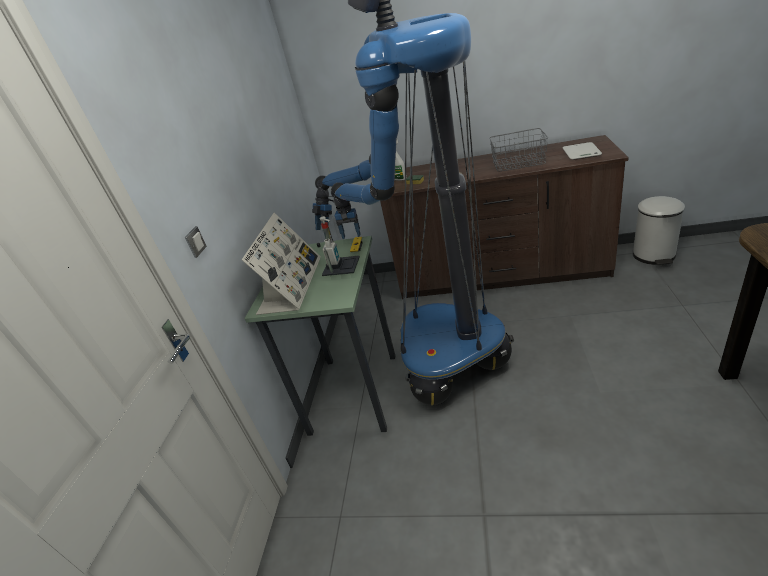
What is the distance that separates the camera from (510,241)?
2.787 m

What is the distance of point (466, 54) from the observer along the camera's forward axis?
1.500m

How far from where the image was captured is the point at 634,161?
2848mm

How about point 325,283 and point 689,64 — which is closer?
point 325,283

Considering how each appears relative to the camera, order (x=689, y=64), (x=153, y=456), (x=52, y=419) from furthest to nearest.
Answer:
1. (x=689, y=64)
2. (x=153, y=456)
3. (x=52, y=419)

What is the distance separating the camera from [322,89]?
9.159ft

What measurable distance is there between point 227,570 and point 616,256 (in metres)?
2.865

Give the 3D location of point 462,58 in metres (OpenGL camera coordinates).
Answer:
(0.261, 0.764, -1.493)

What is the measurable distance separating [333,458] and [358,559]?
1.632 ft

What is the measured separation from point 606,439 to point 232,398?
5.215 ft

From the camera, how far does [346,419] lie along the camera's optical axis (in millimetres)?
2351

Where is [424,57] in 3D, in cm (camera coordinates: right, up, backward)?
(12.2, 69.2, -134.7)

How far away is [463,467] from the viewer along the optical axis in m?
1.989

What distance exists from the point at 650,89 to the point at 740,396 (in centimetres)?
174.7

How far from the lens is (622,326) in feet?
8.215

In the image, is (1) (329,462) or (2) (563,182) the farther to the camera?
(2) (563,182)

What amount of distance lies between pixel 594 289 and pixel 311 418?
6.198 ft

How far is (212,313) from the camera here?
1671 millimetres

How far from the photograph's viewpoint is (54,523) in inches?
39.12

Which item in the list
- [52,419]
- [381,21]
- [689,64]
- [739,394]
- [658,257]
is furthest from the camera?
[658,257]

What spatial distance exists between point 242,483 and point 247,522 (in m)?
0.149

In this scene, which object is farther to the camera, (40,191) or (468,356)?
(468,356)

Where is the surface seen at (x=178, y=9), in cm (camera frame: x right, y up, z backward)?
(-76.5, 103.6, -167.0)
